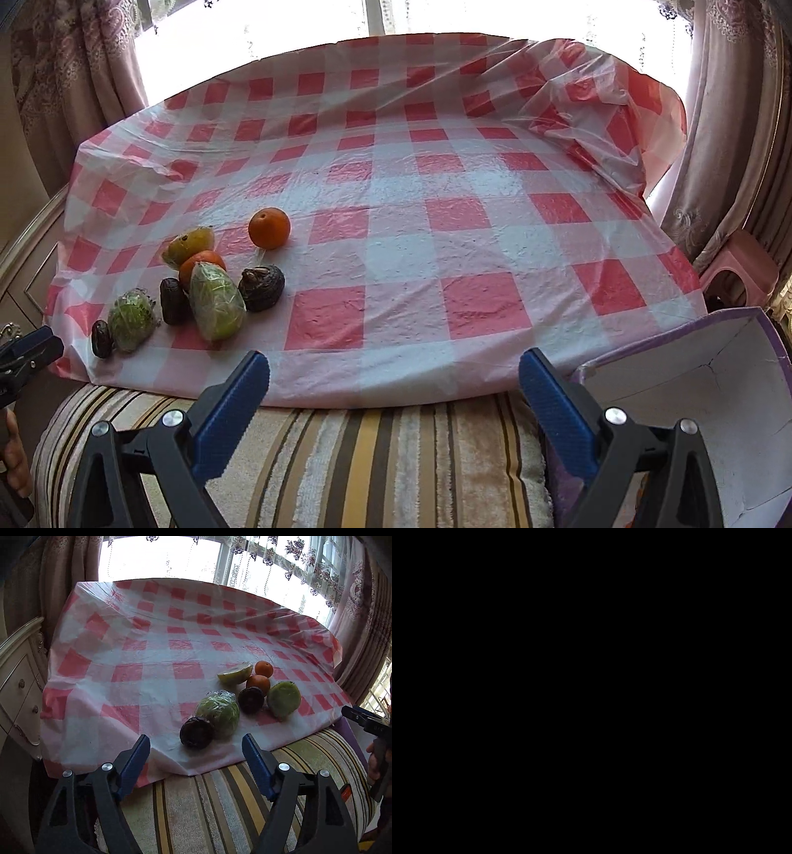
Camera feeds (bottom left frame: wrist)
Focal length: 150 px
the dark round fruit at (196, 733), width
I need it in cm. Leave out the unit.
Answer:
3.7
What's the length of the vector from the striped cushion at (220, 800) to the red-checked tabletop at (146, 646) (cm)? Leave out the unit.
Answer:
33.8
